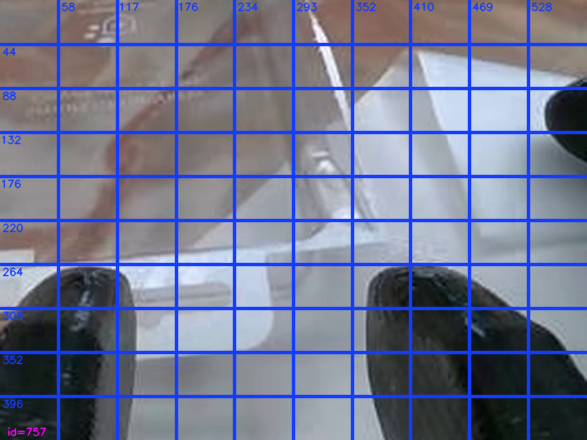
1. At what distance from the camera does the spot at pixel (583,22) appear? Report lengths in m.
0.259
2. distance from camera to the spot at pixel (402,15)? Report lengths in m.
0.263
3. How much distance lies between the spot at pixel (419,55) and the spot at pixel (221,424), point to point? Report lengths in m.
0.132
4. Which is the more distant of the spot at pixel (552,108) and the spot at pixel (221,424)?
spot at pixel (552,108)
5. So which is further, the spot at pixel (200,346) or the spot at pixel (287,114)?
spot at pixel (287,114)
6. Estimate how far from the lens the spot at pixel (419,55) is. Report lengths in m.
0.246
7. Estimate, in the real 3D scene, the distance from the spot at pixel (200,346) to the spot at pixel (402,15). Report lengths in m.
0.145
